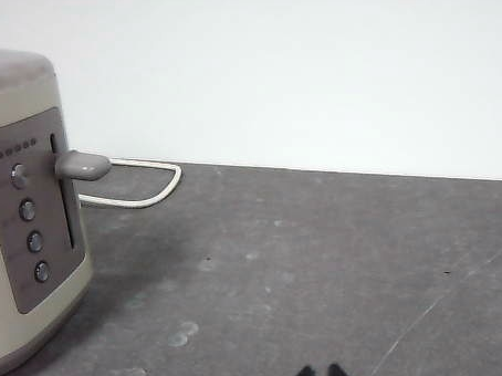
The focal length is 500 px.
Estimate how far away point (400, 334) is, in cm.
38.1
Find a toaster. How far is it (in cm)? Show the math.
Pixel: (23, 268)
Edges: (33, 54), (33, 353)
Apparent size = 353 - 54 = 299 px
Real size ≈ 18.1 cm
Depth = focal length × real size / apparent size = 500 × 18.1 / 299 = 30.3 cm
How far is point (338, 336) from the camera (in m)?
0.37
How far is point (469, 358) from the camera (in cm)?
35.9
